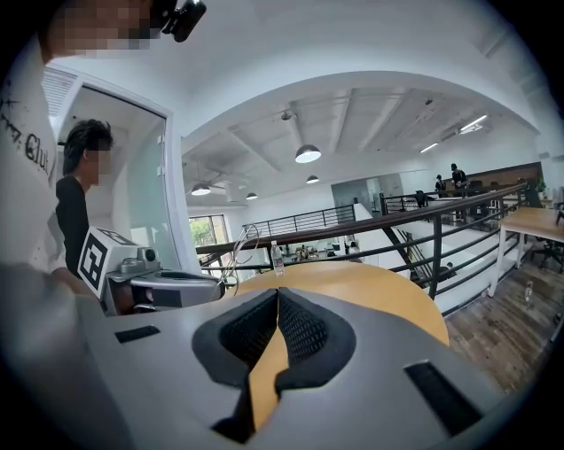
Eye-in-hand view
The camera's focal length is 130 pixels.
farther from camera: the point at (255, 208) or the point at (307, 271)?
The point at (255, 208)
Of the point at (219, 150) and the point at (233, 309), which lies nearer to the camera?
The point at (233, 309)
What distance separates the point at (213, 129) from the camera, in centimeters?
108.5 centimetres
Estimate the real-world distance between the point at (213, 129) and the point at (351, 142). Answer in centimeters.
553.4 centimetres
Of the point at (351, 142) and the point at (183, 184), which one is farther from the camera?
The point at (351, 142)
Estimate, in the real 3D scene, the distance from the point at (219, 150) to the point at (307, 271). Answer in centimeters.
415.1 centimetres
